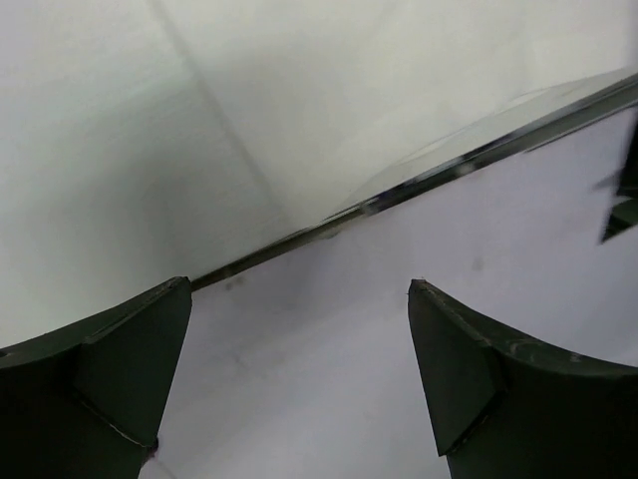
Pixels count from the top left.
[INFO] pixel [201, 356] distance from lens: 9.9 in.
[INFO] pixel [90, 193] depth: 7.0 in.
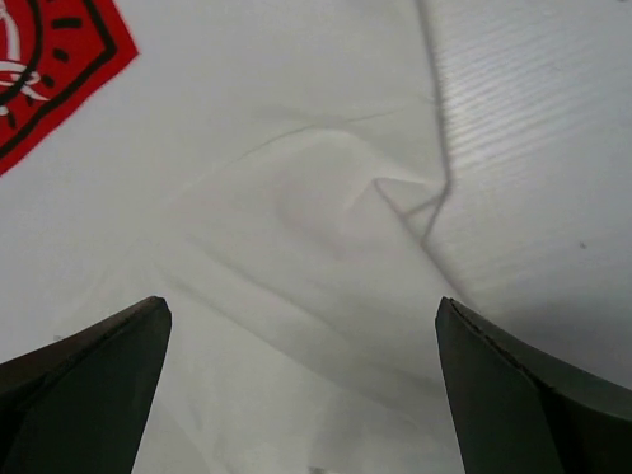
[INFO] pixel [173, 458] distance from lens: 11.1 in.
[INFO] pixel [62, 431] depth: 3.5 in.
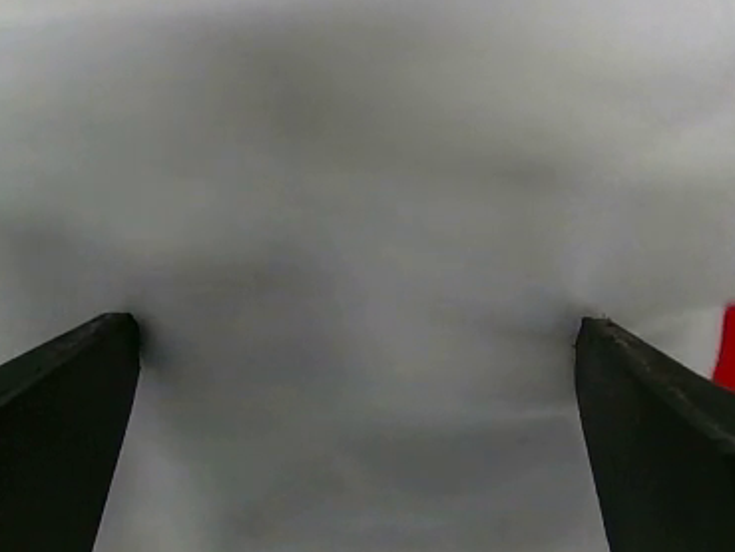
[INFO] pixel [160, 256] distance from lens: 5.8 in.
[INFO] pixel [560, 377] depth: 6.2 in.
